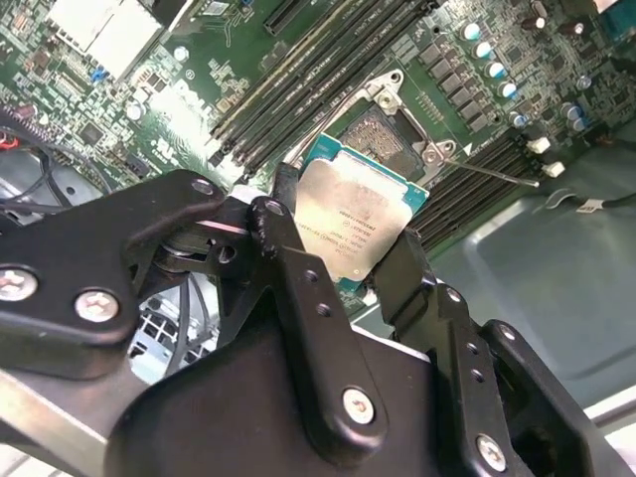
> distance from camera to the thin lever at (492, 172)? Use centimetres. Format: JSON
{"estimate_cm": 26}
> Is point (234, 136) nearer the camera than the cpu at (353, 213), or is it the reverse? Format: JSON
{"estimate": "cpu at (353, 213)"}
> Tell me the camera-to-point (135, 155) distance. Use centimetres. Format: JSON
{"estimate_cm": 26}
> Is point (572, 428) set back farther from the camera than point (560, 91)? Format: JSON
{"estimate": false}
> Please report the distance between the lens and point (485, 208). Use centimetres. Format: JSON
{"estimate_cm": 27}
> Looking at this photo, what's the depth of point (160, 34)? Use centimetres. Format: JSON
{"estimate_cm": 22}
